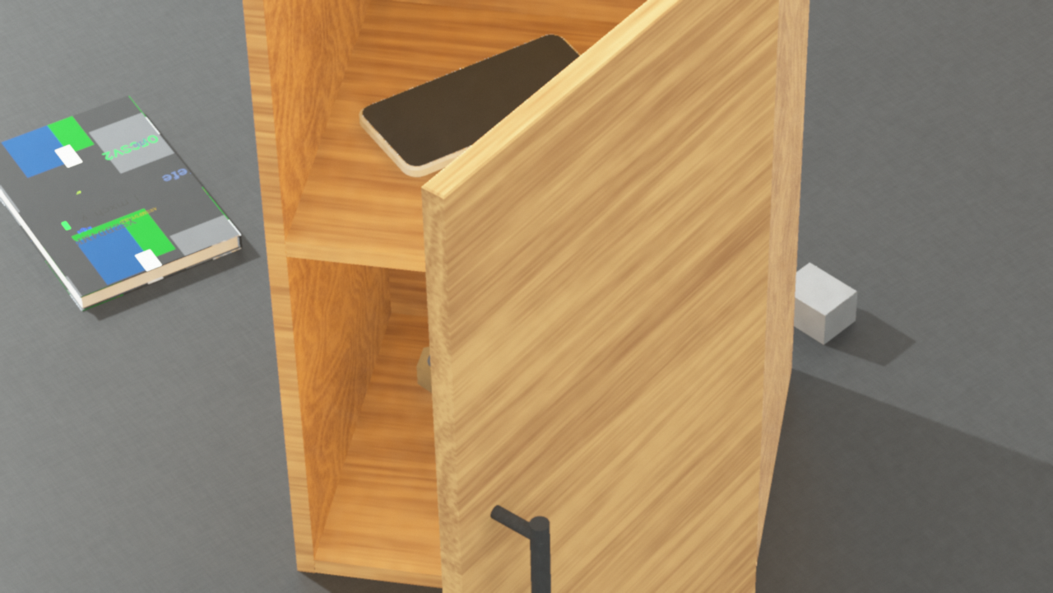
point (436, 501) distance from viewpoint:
219 centimetres
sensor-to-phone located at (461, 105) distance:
204 centimetres
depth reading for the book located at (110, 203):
241 centimetres
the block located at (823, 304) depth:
230 centimetres
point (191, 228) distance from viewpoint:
239 centimetres
